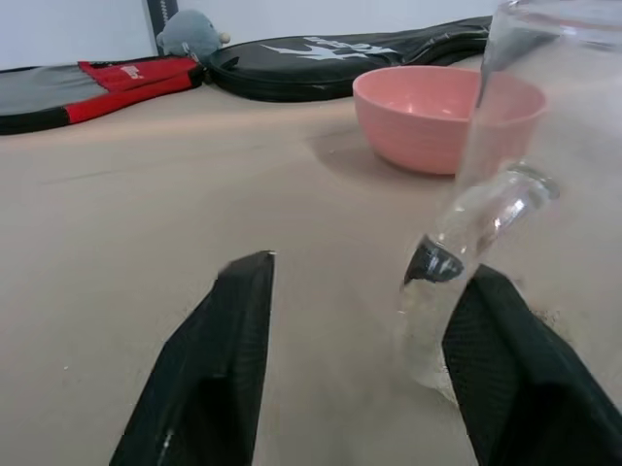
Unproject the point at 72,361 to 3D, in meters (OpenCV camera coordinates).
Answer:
(-0.096, 0.051, 0.153)

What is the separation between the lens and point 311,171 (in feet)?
0.948

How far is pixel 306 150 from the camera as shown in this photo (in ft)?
1.042

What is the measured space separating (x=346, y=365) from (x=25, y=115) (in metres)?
0.372

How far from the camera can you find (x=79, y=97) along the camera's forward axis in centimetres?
38.2

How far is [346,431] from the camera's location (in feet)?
0.424

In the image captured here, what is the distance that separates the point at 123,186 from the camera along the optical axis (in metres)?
0.268

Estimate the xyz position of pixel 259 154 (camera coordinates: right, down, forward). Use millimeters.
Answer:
(-42, -65, 311)

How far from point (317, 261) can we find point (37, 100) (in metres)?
0.358

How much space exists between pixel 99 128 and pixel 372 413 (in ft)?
1.177

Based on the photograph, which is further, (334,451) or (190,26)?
(190,26)

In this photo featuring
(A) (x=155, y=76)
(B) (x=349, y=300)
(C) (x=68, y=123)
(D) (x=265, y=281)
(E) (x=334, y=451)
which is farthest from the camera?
(A) (x=155, y=76)

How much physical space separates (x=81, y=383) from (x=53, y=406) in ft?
0.035

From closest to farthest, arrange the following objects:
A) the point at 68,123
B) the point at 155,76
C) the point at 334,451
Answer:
the point at 334,451 → the point at 68,123 → the point at 155,76

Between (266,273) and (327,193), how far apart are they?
0.181m

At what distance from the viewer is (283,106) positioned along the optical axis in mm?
413

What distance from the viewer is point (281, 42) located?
566mm

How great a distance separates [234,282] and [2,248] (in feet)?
0.685

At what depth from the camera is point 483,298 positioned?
7.3 centimetres

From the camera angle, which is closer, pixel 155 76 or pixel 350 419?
pixel 350 419

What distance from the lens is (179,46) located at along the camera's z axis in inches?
19.84

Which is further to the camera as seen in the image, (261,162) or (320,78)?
(320,78)

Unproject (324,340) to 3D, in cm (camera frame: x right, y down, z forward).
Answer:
(0.5, 4.4, 16.1)
